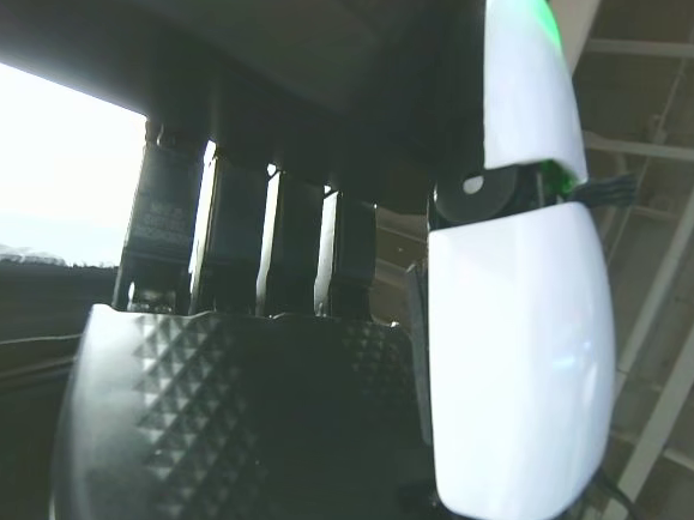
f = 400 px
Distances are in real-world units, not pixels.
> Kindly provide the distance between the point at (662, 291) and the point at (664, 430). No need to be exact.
0.7 m.
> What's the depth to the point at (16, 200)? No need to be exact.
0.4 m.
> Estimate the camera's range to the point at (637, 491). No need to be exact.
1.9 m.
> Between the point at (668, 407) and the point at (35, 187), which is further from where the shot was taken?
The point at (668, 407).
